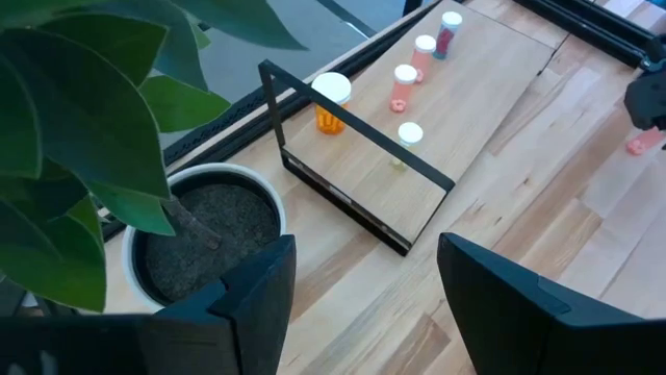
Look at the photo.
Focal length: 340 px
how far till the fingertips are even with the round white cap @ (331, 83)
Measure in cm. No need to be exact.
31cm ahead.
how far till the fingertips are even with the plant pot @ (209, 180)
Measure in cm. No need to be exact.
20cm ahead.
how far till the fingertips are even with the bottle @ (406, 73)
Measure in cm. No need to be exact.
33cm ahead.
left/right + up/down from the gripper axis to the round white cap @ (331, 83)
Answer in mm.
Shift 17mm to the left and 39mm up.
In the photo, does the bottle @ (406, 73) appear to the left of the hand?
no
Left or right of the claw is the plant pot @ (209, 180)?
Left, as far as I can tell.
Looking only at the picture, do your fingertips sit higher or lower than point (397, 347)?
In the picture, the fingertips appear higher than point (397, 347).
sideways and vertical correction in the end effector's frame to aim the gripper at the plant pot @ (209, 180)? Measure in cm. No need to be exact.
The gripper should go 13cm to the left and 4cm down.
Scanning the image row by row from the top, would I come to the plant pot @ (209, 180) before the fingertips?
Yes.
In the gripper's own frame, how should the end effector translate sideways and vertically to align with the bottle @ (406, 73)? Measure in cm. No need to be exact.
Aligning the claw with the bottle @ (406, 73) in the gripper's own frame takes 7cm to the right and 5cm up.
